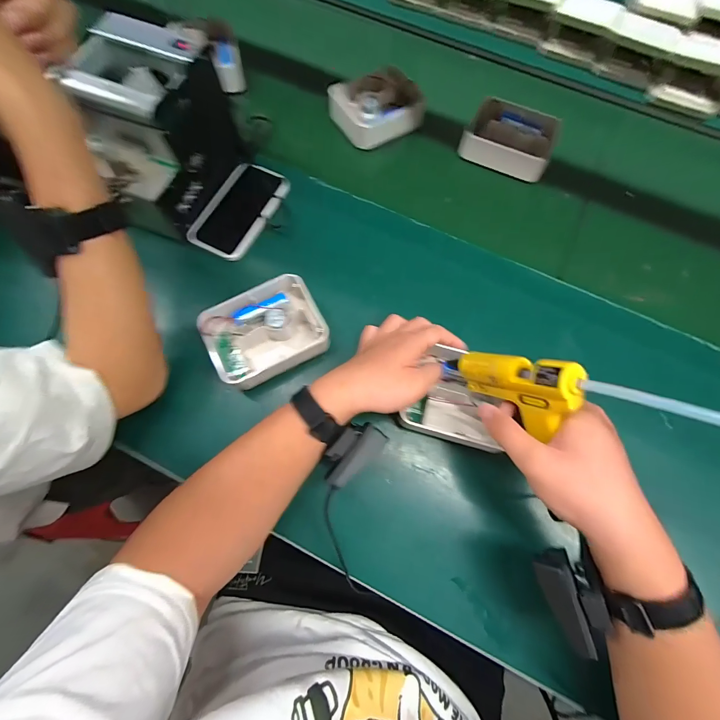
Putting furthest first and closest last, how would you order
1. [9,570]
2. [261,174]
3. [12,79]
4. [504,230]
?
[9,570] → [504,230] → [261,174] → [12,79]

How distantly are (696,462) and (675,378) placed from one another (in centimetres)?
11.3

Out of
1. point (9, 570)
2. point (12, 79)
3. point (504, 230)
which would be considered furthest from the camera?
point (9, 570)

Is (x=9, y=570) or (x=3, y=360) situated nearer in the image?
(x=3, y=360)

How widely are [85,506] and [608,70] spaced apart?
1.150 meters

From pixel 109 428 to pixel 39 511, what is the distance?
10.92 inches

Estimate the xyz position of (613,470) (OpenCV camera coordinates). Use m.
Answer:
(0.192, 0.084, 0.257)

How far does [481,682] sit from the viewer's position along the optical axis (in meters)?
0.479

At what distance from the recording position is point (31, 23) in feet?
0.829

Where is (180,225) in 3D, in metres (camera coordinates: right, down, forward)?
(-0.236, -0.177, 0.446)

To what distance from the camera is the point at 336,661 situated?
0.355m

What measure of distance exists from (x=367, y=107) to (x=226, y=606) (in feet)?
2.473

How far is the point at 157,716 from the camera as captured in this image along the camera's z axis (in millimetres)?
237

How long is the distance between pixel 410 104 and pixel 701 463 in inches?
25.46

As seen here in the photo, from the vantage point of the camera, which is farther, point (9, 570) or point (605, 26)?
point (9, 570)

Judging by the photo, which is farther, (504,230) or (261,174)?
(504,230)

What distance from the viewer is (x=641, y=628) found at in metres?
0.233

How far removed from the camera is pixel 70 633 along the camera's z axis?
0.240 metres

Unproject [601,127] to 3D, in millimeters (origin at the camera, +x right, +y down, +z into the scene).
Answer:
(433, -418, 609)

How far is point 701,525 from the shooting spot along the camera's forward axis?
41.4cm

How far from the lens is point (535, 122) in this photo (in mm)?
529

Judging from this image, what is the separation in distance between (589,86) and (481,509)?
0.746 meters

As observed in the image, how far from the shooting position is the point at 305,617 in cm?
41.0
